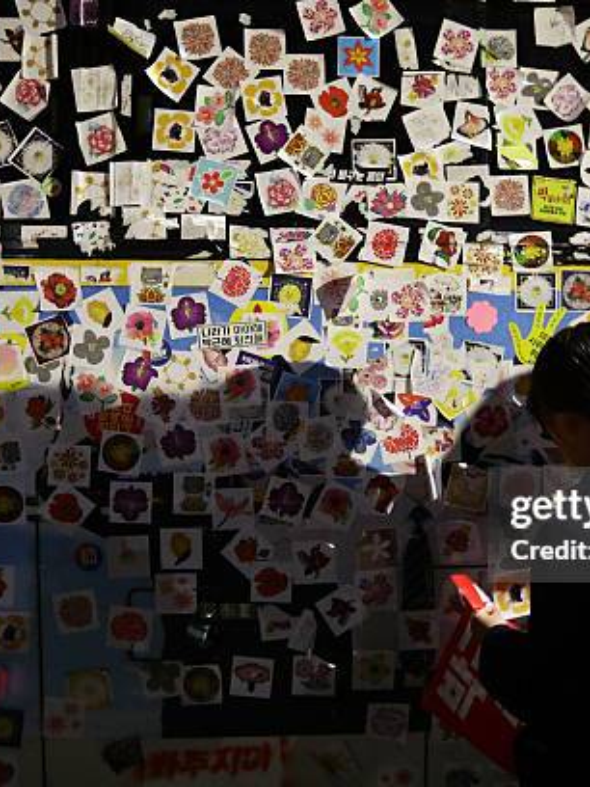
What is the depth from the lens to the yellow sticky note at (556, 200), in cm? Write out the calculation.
Edge pixels: (554, 177), (554, 224)
Physical size parallel to the image plane ≈ 17.2 cm
Apparent size = 224 − 177 = 47 px
Focal length ≈ 1070 px
Distance from the camera = focal length × physical size ÷ apparent size = 1070 × 17.2 ÷ 47 = 391.6 cm
